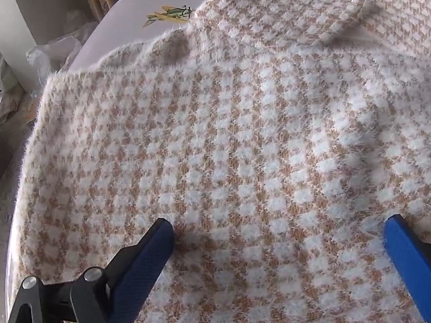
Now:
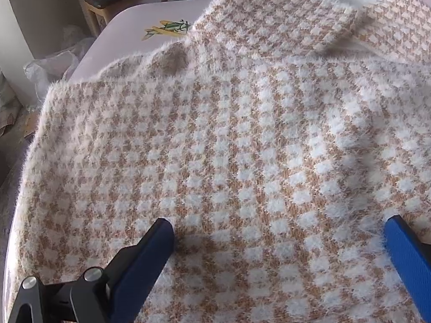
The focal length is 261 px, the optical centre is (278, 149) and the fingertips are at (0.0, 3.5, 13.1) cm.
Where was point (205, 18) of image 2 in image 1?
[207, 5]
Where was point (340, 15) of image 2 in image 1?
[347, 4]
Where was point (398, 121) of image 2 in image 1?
[404, 118]
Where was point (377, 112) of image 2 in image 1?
[383, 108]
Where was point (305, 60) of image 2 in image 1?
[310, 51]
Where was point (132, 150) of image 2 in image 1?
[131, 143]
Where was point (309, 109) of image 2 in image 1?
[313, 102]
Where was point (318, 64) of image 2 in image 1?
[323, 55]
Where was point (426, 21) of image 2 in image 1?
out of view
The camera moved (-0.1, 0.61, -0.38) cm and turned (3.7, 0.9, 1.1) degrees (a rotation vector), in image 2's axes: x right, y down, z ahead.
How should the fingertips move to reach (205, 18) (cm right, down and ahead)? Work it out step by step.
Match in image 1: (207, 5)
Lens distortion: too large to triangulate
Depth by eye ~ 19.4 cm
Right of the camera ~ -6.1 cm
Down from the camera ~ -11.0 cm
From the fingertips = (right, down, depth) - fingertips = (-6.1, -11.0, 19.4) - (0.0, 3.5, 13.1) = (-6.1, -14.5, 6.3) cm
Would closing now pinch that exact spot? no
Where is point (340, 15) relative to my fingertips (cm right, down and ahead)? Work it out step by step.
Match in image 1: (347, 4)
Lens distortion: too large to triangulate
Depth by eye ~ 20.5 cm
Right of the camera ~ 5.5 cm
Down from the camera ~ -11.8 cm
From the fingertips = (right, down, depth) - fingertips = (5.5, -11.8, 20.5) - (0.0, 3.5, 13.1) = (5.5, -15.3, 7.4) cm
Would closing now pinch that exact spot? no
